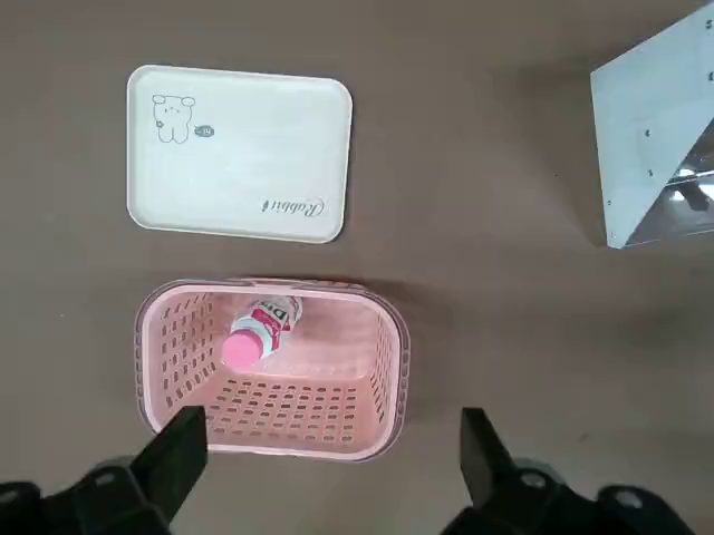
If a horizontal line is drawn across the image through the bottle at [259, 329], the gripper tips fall below it.
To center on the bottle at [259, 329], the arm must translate left.
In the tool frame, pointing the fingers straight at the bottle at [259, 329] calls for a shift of 0.102 m left and 0.047 m down.
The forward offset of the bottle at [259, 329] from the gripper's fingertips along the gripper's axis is 0.297 m.
